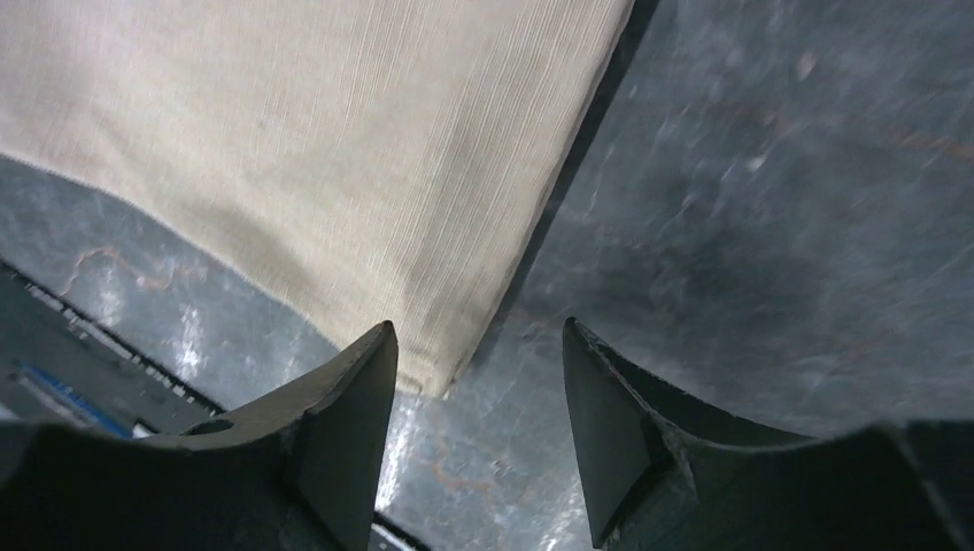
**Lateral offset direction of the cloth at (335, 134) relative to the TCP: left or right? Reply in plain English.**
I'd say left.

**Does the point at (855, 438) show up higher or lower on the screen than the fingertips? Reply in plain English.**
In the camera image, the point at (855, 438) appears lower than the fingertips.

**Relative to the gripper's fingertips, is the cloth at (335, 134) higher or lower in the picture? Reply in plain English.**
In the picture, the cloth at (335, 134) appears higher than the gripper's fingertips.

